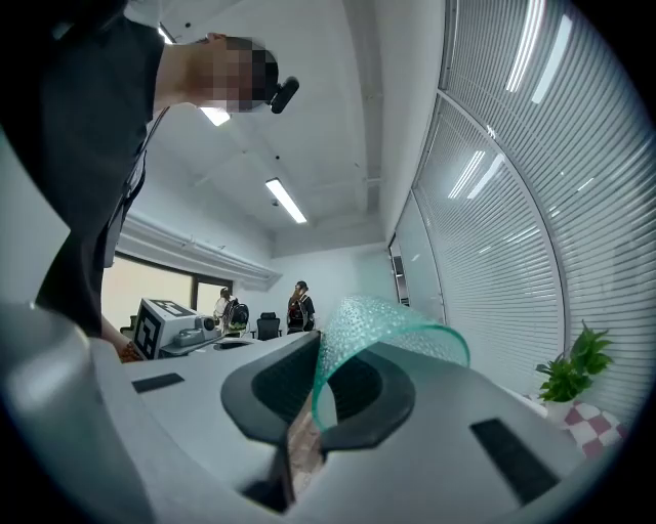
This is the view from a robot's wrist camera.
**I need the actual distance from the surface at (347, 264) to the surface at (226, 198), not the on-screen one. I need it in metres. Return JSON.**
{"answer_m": 3.15}

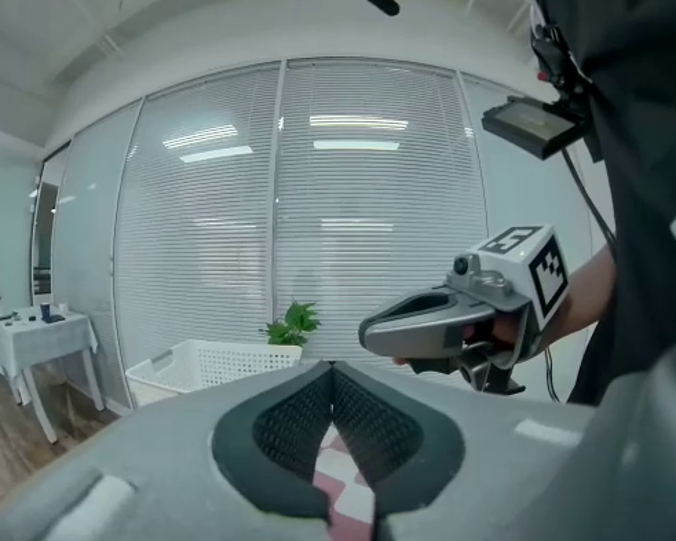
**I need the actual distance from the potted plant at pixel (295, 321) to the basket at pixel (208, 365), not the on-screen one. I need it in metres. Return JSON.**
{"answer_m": 0.35}

